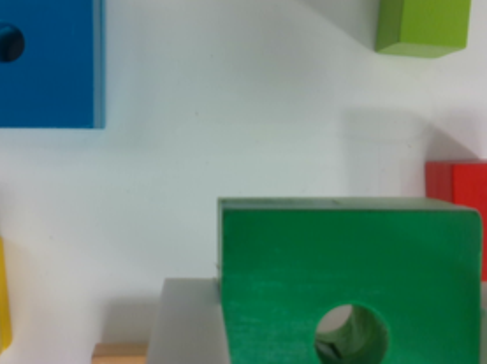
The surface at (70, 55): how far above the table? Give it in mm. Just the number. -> 29
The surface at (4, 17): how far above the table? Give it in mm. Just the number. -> 29
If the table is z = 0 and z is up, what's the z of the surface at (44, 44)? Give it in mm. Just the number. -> 29
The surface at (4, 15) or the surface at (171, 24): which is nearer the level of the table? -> surface at (171, 24)
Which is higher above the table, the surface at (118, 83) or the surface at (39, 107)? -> surface at (39, 107)
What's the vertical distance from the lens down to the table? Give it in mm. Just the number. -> 249
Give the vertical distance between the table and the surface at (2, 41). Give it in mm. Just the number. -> 16
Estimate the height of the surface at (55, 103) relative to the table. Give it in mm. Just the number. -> 29
